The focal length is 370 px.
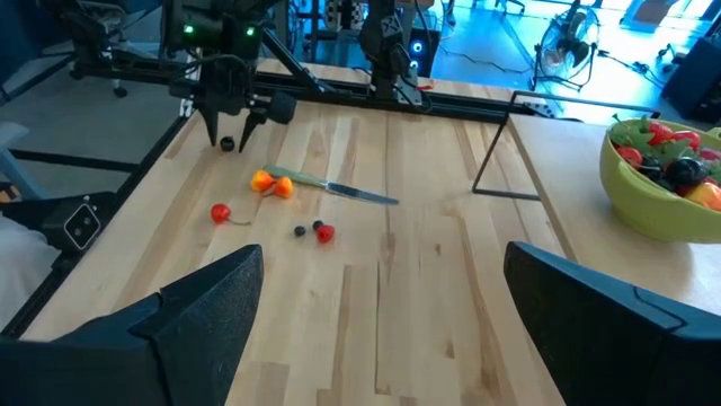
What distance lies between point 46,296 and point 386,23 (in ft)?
2.072

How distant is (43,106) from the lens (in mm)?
2105

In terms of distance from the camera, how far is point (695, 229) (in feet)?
0.962

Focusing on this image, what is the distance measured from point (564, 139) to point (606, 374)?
0.462 metres

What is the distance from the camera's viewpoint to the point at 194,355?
7.0cm

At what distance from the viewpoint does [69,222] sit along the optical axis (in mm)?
416

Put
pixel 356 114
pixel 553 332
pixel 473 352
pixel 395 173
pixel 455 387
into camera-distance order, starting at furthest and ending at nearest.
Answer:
1. pixel 356 114
2. pixel 395 173
3. pixel 473 352
4. pixel 455 387
5. pixel 553 332

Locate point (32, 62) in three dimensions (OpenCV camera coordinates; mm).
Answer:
(-2145, -920, 2388)

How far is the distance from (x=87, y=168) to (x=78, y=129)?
383 millimetres

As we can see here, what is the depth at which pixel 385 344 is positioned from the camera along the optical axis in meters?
0.401

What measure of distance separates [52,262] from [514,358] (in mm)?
545

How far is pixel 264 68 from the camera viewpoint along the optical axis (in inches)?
31.88

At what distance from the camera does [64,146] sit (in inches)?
73.46

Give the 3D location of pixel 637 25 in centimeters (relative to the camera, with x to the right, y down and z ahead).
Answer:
(285.1, -181.0, 370.9)

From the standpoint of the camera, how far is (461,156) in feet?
2.221

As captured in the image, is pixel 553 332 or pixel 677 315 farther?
pixel 553 332

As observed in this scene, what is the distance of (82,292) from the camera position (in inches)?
15.95

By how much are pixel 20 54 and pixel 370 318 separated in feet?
10.073

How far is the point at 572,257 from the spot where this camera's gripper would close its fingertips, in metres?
0.286

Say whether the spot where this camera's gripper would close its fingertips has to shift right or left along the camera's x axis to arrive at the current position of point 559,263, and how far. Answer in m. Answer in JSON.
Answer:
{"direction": "right", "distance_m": 0.040}

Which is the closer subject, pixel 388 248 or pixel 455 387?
pixel 455 387

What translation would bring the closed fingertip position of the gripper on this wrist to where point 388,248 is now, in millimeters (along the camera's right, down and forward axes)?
(30, 44, 389)

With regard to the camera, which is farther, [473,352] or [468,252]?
[468,252]

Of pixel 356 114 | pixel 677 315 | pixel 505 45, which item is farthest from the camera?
pixel 505 45

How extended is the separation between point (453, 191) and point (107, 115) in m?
2.251

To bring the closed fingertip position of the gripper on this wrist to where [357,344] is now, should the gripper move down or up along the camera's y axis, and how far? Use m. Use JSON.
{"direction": "down", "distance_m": 0.135}

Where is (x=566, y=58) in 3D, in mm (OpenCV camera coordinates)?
(1701, -1182, 2975)
